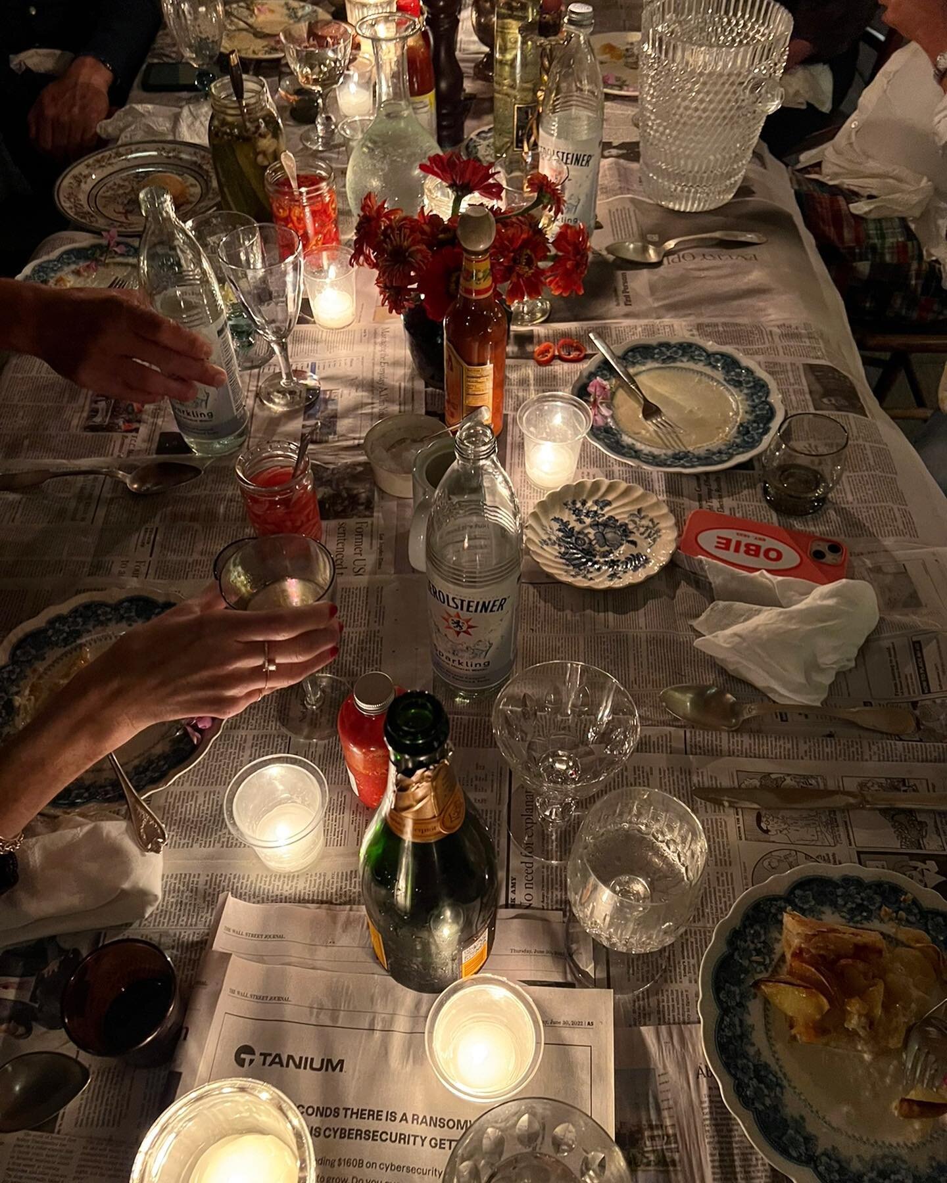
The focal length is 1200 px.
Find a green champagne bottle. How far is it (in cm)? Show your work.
Location: (426, 859)
Edge pixels: (414, 691), (436, 992)
Size in pixels = sqrt((436 - 414)**2 + (992 - 691)**2) = 302 px
Physical size ~ 21.4 cm
Distance from the camera = focal length * physical size / size in pixels = 1200 * 21.4 / 302 = 85.0 cm
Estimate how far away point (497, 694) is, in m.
1.02
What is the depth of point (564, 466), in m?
1.19
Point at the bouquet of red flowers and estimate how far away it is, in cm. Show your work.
Location: (438, 250)
Edge pixels: (355, 245), (587, 240)
Size in pixels = sqrt((587 - 355)**2 + (245 - 240)**2) = 232 px
Physical size ~ 21.9 cm
Distance from the camera = focal length * physical size / size in pixels = 1200 * 21.9 / 232 = 113.3 cm
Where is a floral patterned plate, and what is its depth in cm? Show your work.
Location: (690, 399)
Edge pixels: (572, 392), (782, 413)
Size in pixels = sqrt((782 - 572)**2 + (413 - 392)**2) = 211 px
Physical size ~ 22.2 cm
Distance from the camera = focal length * physical size / size in pixels = 1200 * 22.2 / 211 = 126.3 cm
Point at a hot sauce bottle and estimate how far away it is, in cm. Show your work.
Location: (475, 329)
Edge pixels: (477, 206), (494, 433)
Size in pixels = sqrt((494 - 477)**2 + (433 - 206)**2) = 228 px
Physical size ~ 20.9 cm
Distance from the camera = focal length * physical size / size in pixels = 1200 * 20.9 / 228 = 110.0 cm
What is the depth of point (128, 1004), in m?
0.85
